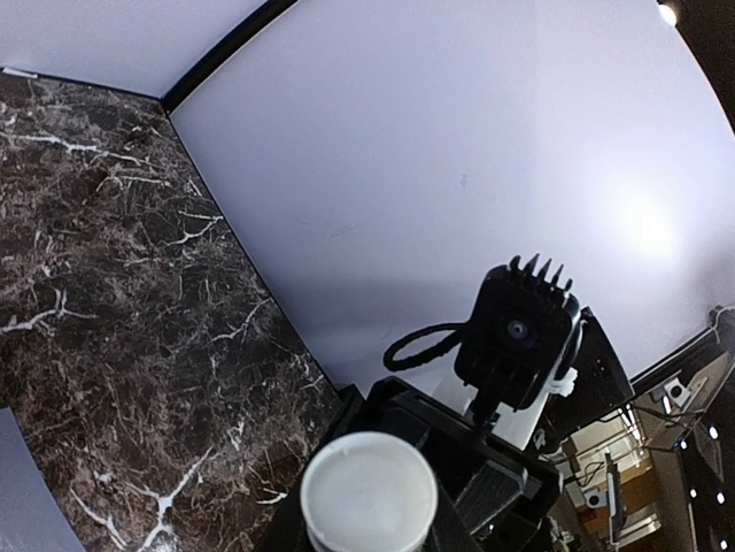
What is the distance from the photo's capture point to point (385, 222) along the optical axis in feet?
2.308

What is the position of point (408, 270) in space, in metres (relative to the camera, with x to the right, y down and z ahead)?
(0.091, -0.012, 0.709)

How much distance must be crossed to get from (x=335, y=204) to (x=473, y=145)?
0.271 m

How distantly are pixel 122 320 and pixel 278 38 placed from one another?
615 mm

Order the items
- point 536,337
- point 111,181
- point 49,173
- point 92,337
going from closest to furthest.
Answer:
1. point 536,337
2. point 92,337
3. point 49,173
4. point 111,181

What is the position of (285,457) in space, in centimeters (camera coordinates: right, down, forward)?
(-10.0, 24.8, 50.2)

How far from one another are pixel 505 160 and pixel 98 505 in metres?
0.729

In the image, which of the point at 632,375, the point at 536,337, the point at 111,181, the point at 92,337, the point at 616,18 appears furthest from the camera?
the point at 632,375

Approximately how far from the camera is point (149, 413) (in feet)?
1.182

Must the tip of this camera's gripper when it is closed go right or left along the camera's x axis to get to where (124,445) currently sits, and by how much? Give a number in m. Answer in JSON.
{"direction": "left", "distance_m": 0.228}

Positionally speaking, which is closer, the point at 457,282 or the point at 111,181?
the point at 111,181

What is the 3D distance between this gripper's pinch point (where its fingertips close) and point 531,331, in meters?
0.076

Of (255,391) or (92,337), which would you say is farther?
(255,391)

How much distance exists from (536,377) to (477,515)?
5.5 centimetres

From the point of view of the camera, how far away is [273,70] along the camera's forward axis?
70.1 centimetres

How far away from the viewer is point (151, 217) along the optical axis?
1.704 ft

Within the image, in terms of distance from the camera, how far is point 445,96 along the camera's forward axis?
0.632 metres

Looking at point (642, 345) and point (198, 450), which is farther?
point (642, 345)

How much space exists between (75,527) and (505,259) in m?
0.700

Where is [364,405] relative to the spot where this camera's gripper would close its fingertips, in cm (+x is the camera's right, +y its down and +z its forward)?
(0.1, 1.0, 9.8)

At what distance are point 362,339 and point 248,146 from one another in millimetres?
446

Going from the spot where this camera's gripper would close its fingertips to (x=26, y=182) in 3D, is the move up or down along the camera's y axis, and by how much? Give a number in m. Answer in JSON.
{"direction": "up", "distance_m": 0.165}

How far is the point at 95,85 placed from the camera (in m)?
0.524

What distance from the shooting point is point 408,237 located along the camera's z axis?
0.698m

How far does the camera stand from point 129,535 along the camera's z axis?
5.6 cm

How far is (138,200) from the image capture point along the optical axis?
0.508 m

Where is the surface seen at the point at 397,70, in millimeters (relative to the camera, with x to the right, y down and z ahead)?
(72, -372, 643)
